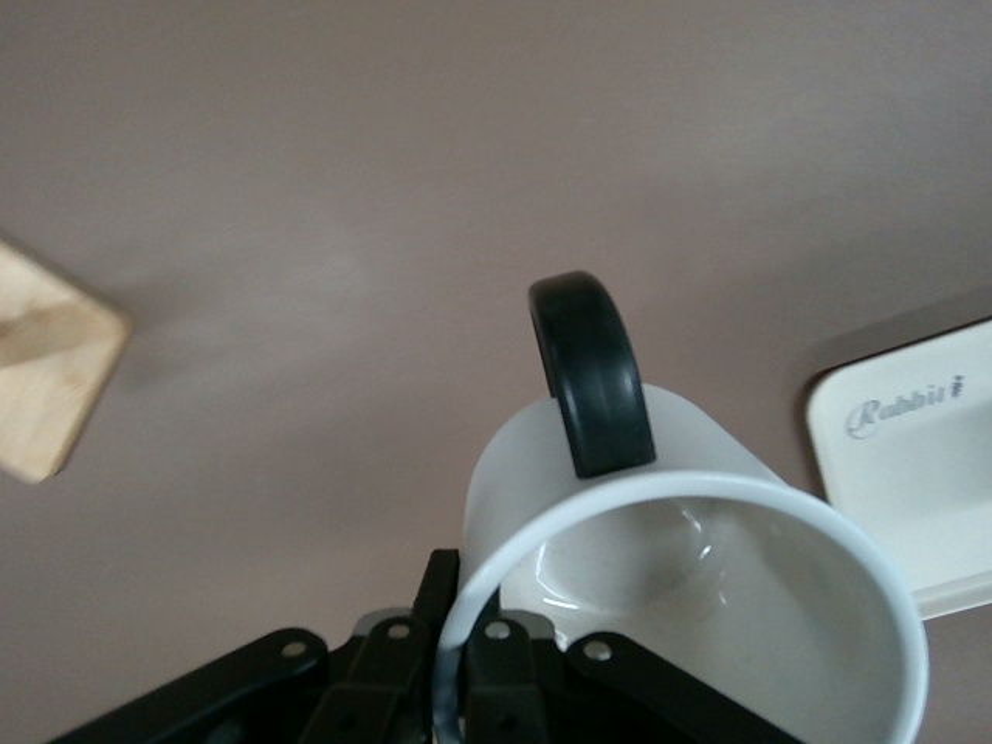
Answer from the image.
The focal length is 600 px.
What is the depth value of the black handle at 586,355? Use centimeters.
That's 11.1 centimeters.
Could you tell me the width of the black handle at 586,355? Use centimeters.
I'd estimate 1.7 centimeters.
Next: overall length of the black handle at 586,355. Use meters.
It comes to about 0.040 meters.
